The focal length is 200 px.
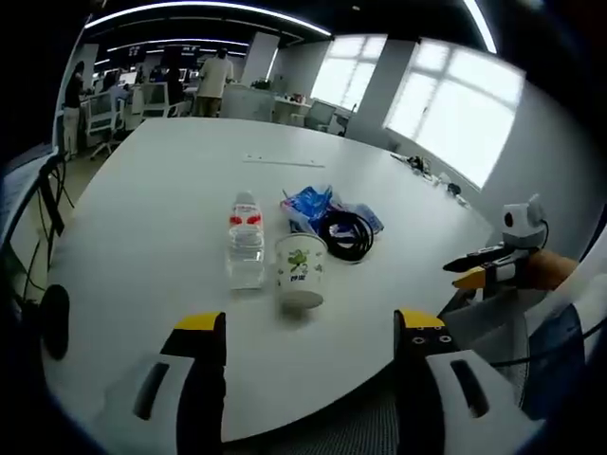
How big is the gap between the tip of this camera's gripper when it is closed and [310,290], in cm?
9.3

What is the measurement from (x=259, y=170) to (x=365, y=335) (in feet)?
1.516

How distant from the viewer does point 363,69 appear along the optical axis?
269.8 cm

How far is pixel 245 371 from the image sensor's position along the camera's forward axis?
161 mm

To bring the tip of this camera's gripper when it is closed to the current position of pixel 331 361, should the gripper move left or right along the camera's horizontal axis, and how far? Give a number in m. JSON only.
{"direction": "right", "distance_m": 0.028}

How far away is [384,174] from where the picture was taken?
894 millimetres

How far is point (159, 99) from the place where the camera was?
1500 mm

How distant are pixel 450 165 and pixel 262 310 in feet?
8.625

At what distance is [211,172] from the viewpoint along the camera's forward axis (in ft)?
1.427

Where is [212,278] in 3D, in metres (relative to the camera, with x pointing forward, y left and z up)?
(0.237, 0.128, -0.069)

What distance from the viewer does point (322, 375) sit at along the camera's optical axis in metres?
0.180

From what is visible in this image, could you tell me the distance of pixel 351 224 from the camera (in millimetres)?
408

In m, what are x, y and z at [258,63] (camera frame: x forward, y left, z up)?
(4.030, 1.425, 4.499)

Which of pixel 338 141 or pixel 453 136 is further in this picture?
pixel 453 136

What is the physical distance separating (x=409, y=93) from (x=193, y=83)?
10.736 ft

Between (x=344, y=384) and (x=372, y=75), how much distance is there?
3.704 metres

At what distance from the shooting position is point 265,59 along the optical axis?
13.197 ft

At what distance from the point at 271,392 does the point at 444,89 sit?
3081 mm

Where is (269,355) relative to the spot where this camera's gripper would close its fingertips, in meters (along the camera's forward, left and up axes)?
(0.060, 0.042, -0.093)

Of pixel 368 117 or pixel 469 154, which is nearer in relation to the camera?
pixel 469 154

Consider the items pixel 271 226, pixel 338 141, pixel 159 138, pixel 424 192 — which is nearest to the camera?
pixel 271 226

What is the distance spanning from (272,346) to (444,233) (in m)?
0.683

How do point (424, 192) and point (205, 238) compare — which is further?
point (424, 192)

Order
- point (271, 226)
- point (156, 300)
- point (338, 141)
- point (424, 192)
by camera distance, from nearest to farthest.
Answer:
point (156, 300) → point (271, 226) → point (424, 192) → point (338, 141)

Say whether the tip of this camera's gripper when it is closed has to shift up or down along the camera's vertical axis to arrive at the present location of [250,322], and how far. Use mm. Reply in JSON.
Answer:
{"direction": "down", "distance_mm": 63}

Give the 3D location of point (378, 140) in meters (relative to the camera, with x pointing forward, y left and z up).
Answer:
(1.821, -0.699, 0.865)

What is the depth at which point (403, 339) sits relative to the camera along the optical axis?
0.228 feet
